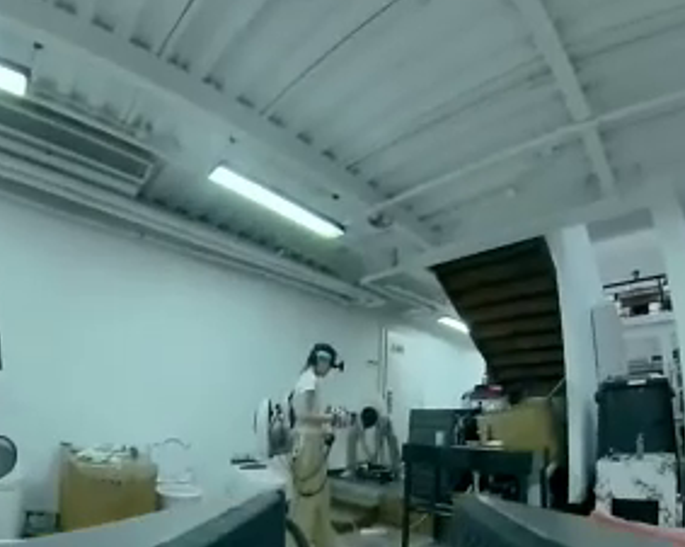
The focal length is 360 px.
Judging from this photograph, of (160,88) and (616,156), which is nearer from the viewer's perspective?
(160,88)

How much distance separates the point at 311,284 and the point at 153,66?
2.827 m

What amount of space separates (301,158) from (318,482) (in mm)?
2261

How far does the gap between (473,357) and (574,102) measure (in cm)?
517.9

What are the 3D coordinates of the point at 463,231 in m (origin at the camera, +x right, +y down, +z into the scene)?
(1.196, -0.435, 3.507)

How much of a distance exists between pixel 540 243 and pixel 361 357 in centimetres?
269.2

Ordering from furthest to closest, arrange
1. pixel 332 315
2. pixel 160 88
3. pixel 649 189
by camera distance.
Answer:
pixel 332 315 > pixel 649 189 > pixel 160 88

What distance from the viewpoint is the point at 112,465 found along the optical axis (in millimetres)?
2003

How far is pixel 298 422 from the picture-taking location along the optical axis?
92.78 inches

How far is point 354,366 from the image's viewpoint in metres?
4.675

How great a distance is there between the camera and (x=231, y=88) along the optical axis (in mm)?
2153

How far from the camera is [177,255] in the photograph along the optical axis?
11.205 feet

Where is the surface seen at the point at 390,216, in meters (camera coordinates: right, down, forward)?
(0.379, -0.454, 2.857)

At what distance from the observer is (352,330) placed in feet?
15.771

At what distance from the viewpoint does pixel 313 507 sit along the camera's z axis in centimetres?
221.7

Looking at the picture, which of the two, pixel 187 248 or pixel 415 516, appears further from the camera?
pixel 187 248

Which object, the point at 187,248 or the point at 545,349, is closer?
the point at 187,248

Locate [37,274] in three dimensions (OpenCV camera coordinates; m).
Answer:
(-2.474, -0.040, 2.520)

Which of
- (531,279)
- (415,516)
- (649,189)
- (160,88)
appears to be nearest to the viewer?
(160,88)

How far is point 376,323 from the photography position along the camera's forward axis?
5.154m

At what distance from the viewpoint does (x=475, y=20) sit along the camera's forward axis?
1.585 meters

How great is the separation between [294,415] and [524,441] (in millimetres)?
1751

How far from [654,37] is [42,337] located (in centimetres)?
448.4
